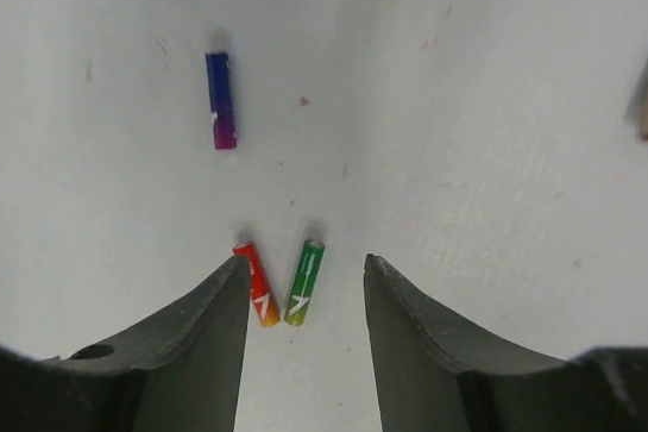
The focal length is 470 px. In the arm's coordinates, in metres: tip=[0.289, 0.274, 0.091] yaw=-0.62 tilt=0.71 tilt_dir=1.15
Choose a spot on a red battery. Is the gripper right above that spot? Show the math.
Red battery: pixel (263, 302)
Spot straight below the gripper: (334, 218)
Gap right in the image ≈ -0.034 m
Gap up in the image ≈ -0.042 m
Image right, in the arm's axes = (cos(yaw), sin(yaw)) = (cos(-0.62), sin(-0.62)) = (0.814, -0.581)
Image up, in the arm's axes = (-sin(yaw), cos(yaw)) = (0.581, 0.814)
Move = gap right · image right + gap up · image up = -0.034 · (0.814, -0.581) + (-0.042) · (0.581, 0.814) = (-0.052, -0.014) m
Target = tip + move = (0.289, 0.274) + (-0.052, -0.014) = (0.237, 0.260) m
Distance to move = √((-0.052)² + (-0.014)²) = 0.054 m
Lined up (within 0.02 m)? 0.054 ≥ 0.02, so no
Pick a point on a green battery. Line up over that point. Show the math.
Green battery: pixel (310, 257)
Spot straight below the gripper: (334, 218)
Gap right in the image ≈ -0.011 m
Gap up in the image ≈ -0.018 m
Image right, in the arm's axes = (cos(yaw), sin(yaw)) = (cos(-0.62), sin(-0.62)) = (0.814, -0.581)
Image up, in the arm's axes = (-sin(yaw), cos(yaw)) = (0.581, 0.814)
Move = gap right · image right + gap up · image up = -0.011 · (0.814, -0.581) + (-0.018) · (0.581, 0.814) = (-0.019, -0.008) m
Target = tip + move = (0.289, 0.274) + (-0.019, -0.008) = (0.270, 0.266) m
Distance to move = √((-0.019)² + (-0.008)²) = 0.021 m
Already lined up (within 0.02 m)? 0.021 ≥ 0.02, so no
